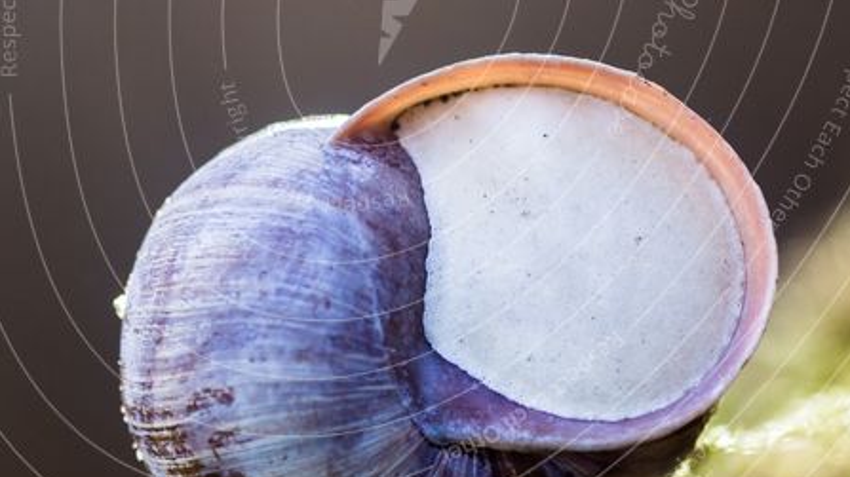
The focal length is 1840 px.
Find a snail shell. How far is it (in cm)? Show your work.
Position in the image: (442, 312)
Edges: (134, 432), (761, 198)
Size in pixels = √((761 − 134)² + (432 − 198)²) = 669 px
Real size ≈ 3.9 cm
Distance = focal length × real size / size in pixels = 1840 × 3.9 / 669 = 10.7 cm
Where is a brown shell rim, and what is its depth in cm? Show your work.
Position in the image: (670, 126)
Edges: (476, 57), (761, 331)
Size in pixels = √((761 − 476)² + (331 − 57)²) = 395 px
Real size ≈ 2.3 cm
Distance = focal length × real size / size in pixels = 1840 × 2.3 / 395 = 10.7 cm
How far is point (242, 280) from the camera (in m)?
0.10
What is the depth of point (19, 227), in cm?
16.0
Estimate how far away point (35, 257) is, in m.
0.16
